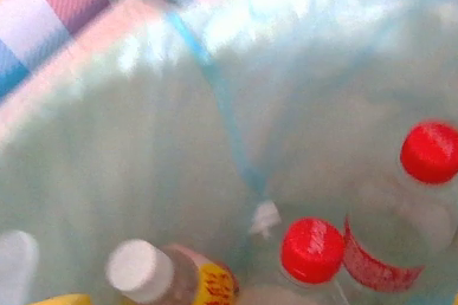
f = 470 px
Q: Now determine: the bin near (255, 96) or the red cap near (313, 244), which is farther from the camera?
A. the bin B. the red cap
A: A.
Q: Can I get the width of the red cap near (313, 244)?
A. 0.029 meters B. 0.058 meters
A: A.
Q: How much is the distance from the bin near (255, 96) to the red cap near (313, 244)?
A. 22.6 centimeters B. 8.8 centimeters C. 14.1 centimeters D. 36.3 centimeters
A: B.
